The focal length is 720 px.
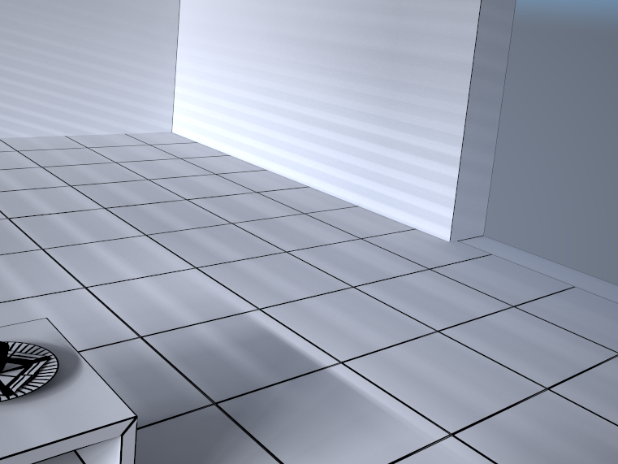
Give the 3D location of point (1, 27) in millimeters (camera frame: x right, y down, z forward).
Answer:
(-2721, -1807, 6297)

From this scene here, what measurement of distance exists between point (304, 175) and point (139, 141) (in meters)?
1.98

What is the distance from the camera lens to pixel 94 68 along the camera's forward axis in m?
6.92

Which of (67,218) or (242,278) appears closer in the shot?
(242,278)

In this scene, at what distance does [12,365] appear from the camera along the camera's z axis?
204 cm

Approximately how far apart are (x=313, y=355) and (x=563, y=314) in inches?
57.9

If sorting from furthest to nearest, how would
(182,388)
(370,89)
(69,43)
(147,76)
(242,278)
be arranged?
(147,76), (69,43), (370,89), (242,278), (182,388)

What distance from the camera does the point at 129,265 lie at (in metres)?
3.92

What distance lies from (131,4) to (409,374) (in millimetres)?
5285

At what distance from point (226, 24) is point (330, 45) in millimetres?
1538

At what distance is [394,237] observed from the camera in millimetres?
4778

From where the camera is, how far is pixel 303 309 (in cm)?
356

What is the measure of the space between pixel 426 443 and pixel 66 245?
8.00 feet

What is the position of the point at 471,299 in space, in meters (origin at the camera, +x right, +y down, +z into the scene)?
(0.87, 0.36, 3.86)

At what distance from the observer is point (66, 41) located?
6.68m

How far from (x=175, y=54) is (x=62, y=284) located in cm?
434

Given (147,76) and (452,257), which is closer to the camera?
(452,257)

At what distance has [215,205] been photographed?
16.9ft

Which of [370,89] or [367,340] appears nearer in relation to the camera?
[367,340]

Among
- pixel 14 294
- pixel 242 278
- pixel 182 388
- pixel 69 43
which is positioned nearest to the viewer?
pixel 182 388

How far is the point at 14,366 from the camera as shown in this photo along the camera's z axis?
2033mm

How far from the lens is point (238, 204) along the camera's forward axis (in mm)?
5217

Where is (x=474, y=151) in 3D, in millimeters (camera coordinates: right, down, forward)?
(1103, -531, 4691)
